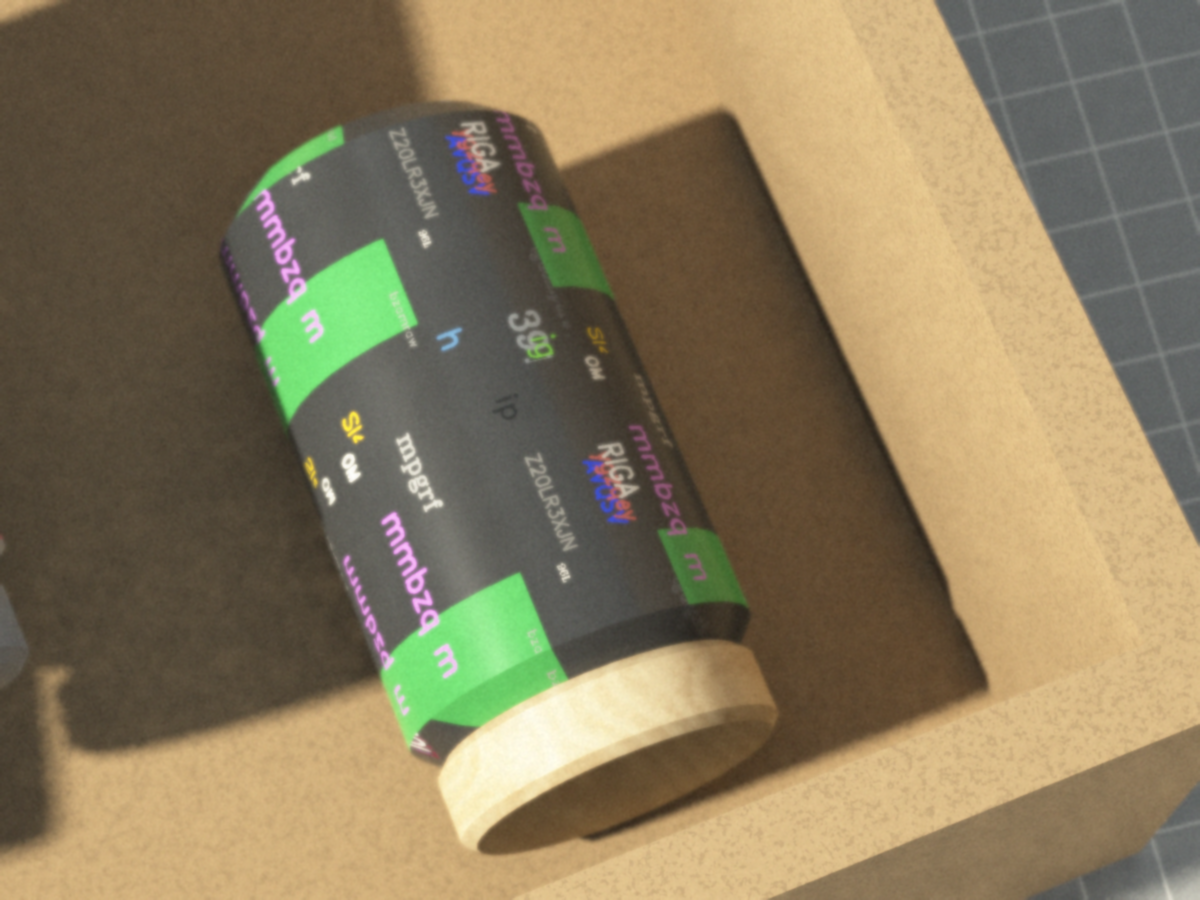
The real-world width of the jar @ (494, 474) is close to 6 cm.
Based on the photo, the length of the jar @ (494, 474) is estimated at 13 cm.
From the viewpoint of this photo, the jar @ (494, 474) is 51 cm away.
